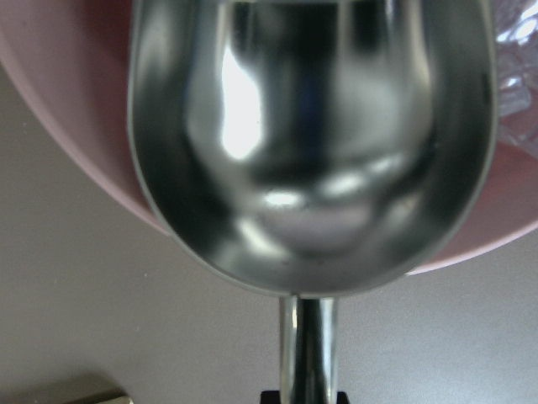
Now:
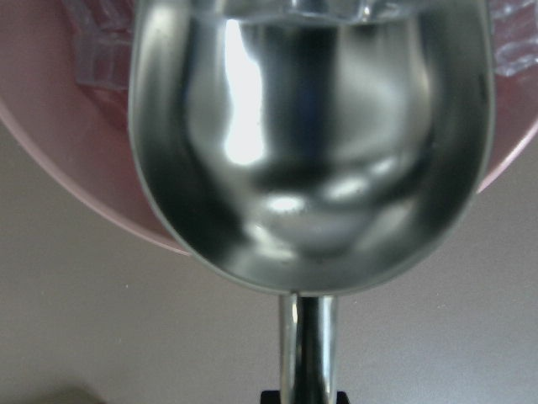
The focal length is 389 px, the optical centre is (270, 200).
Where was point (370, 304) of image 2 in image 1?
[394, 293]
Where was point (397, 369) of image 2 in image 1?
[415, 355]
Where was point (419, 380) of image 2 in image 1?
[435, 364]
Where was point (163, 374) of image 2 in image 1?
[180, 361]
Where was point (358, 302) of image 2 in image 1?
[382, 291]
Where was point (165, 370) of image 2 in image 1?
[181, 357]
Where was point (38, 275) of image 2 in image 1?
[46, 264]
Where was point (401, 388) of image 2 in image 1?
[417, 372]
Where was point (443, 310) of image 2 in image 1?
[467, 298]
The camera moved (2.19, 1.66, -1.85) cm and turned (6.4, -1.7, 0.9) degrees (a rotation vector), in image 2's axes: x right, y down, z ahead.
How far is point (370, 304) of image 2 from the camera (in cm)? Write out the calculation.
Match in image 1: (394, 293)
Lens distortion: small
Without the rotation = (394, 293) rotated by (-6.4, 1.7, -0.9) degrees = (413, 339)
Disparity in x = 413 - 370 = 43 px
Pixels from centre = 413 - 270 = 143 px
Depth = (focal length · move right - pixels from centre · move ahead) / disparity = (389 · 2.19 - 143 · (-1.85)) / 43 = (851.91 - (-264.55)) / 43 = 1116.46 / 43 = 26.0 cm
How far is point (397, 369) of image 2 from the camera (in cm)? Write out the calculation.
Match in image 1: (415, 355)
Lens distortion: small
Without the rotation = (415, 355) rotated by (-6.4, 1.7, -0.9) degrees = (439, 408)
Disparity in x = 439 - 397 = 42 px
Pixels from centre = 439 - 270 = 169 px
Depth = (focal length · move right - pixels from centre · move ahead) / disparity = (389 · 2.19 - 169 · (-1.85)) / 42 = (851.91 - (-312.65)) / 42 = 1164.56 / 42 = 27.7 cm
